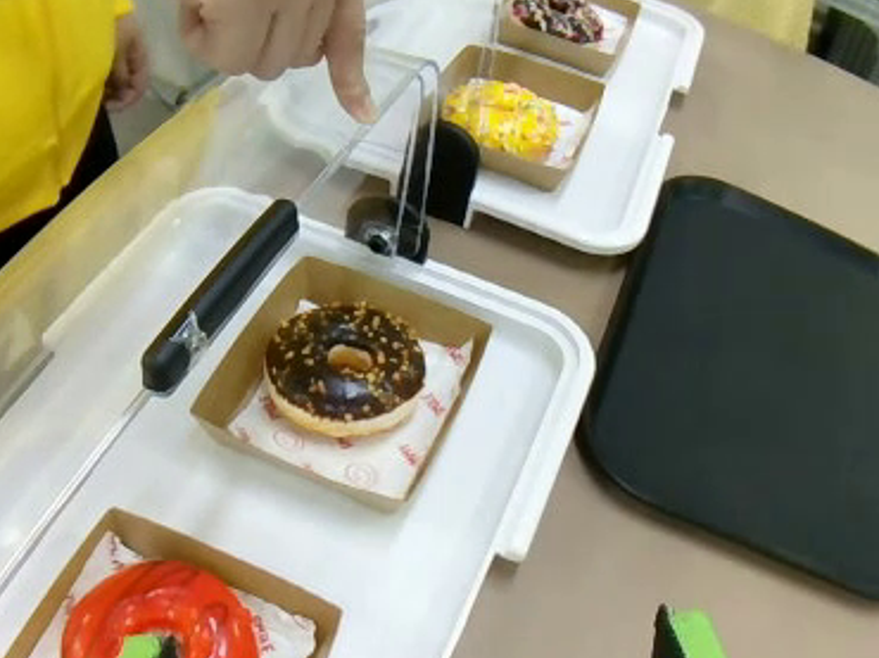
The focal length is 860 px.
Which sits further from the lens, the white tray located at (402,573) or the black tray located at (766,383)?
black tray

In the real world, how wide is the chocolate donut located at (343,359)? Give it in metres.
0.090

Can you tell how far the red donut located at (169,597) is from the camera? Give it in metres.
0.387

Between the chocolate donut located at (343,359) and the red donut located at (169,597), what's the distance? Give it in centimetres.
17.8

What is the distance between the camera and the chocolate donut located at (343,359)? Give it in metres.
0.498

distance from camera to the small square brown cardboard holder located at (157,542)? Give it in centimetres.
41.7

